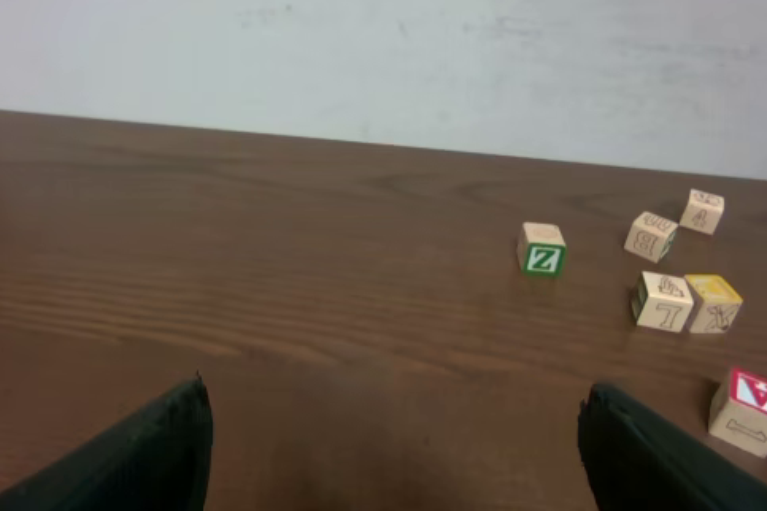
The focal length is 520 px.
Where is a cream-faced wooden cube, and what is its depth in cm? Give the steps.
Pixel: (751, 410)
Edges: (737, 445), (766, 379)
Size in the image = sqrt((766 - 737)**2 + (445 - 379)**2) = 72 px
Actual size ~ 4.0 cm
Depth = focal length * actual size / size in the image = 520 * 4.0 / 72 = 28.9 cm
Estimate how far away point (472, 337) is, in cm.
34.5
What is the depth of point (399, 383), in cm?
30.7
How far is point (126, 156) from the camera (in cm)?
52.9
